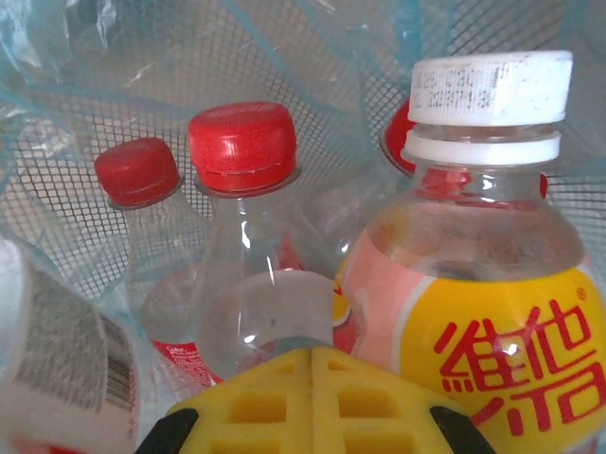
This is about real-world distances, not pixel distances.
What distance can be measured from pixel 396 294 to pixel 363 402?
24mm

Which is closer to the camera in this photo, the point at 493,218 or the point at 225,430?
the point at 225,430

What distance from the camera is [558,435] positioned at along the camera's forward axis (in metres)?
0.07

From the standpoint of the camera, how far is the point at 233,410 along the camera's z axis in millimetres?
68

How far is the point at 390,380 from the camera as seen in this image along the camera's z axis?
7.2cm

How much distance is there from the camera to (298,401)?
0.07m

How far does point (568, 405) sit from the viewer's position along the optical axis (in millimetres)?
74

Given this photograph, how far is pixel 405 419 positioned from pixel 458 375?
0.02 meters

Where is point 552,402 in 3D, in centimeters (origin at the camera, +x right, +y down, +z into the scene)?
(5.0, 3.4, 7.4)

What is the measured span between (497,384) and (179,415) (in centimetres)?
6.0

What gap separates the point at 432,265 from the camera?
0.08 m

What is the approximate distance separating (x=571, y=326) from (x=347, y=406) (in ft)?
0.16

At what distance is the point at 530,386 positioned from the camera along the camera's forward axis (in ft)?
0.24

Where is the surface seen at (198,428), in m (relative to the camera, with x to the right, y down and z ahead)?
(-0.016, 0.031, 0.058)

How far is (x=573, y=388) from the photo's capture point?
0.07 m

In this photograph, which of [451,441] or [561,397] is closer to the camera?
[451,441]

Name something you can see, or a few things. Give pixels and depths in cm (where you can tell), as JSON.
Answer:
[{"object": "clear red-capped bottle", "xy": [241, 246]}, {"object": "white-capped bottle", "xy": [488, 312], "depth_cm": 7.4}]
